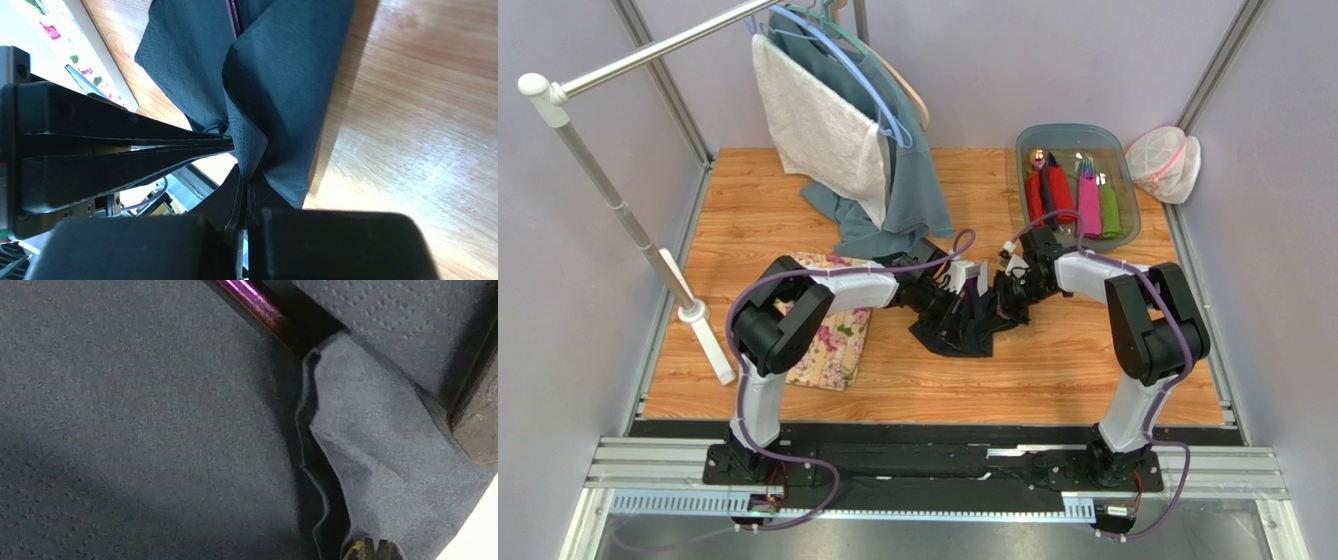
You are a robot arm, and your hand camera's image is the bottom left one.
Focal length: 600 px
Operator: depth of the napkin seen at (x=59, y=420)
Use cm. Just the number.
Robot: 10.8
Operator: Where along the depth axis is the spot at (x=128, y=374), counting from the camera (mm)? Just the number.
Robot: 111
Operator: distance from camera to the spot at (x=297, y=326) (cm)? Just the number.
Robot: 12.4
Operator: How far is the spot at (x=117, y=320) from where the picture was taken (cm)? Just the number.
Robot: 10.8
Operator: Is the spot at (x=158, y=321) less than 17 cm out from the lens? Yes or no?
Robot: yes
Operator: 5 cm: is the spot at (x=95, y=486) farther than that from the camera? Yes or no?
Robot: yes
